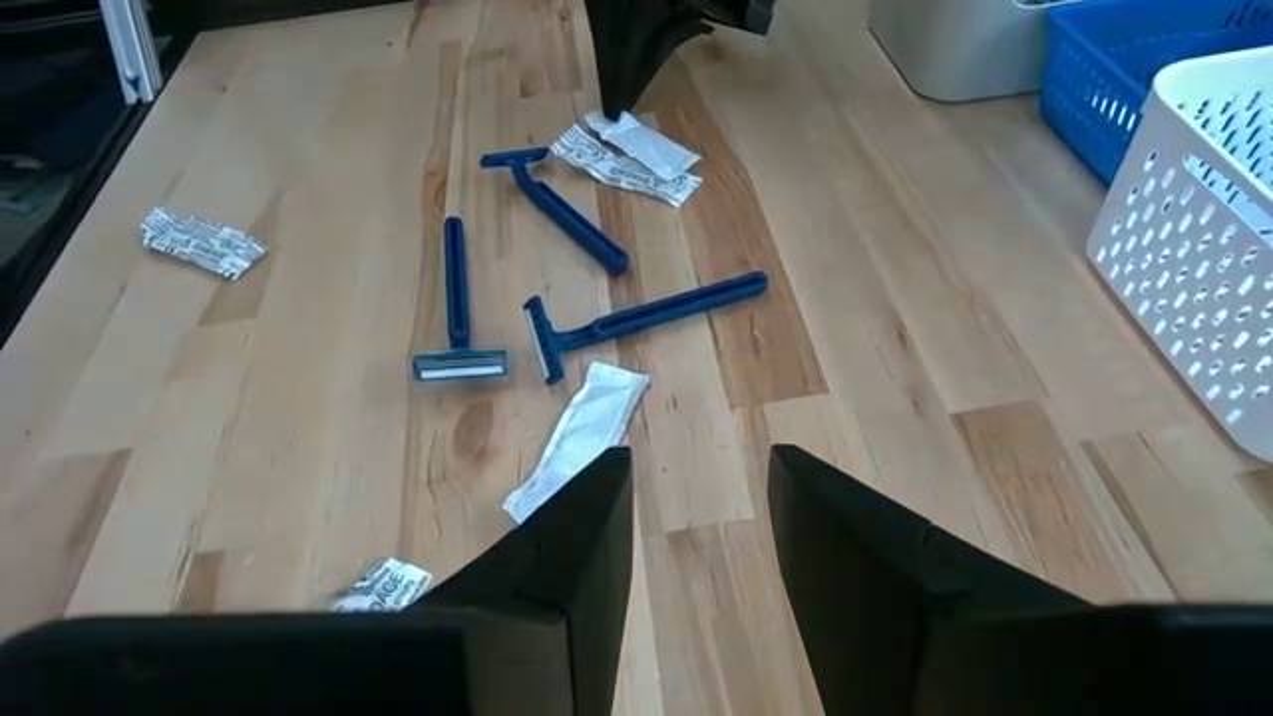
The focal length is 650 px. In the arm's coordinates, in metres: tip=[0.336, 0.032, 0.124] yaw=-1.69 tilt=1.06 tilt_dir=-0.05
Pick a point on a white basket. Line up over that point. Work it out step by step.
White basket: at (1182, 235)
Spot straight below the gripper: (728, 674)
Offset right in the picture ≈ 0.186 m
Offset up in the picture ≈ 0.138 m
Picture right, in the arm's axes = (cos(yaw), sin(yaw)) = (cos(-1.69), sin(-1.69)) = (-0.119, -0.993)
Picture up, in the arm's axes = (-sin(yaw), cos(yaw)) = (0.993, -0.119)
Move = offset right · picture right + offset up · picture up = 0.186 · (-0.119, -0.993) + 0.138 · (0.993, -0.119) = (0.115, -0.201) m
Goal = tip + move = (0.336, 0.032) + (0.115, -0.201) = (0.451, -0.169) m
Distance to move = √(0.115² + (-0.201)²) = 0.232 m
Lined up before moving (within 0.02 m)? 0.232 ≥ 0.02, so no
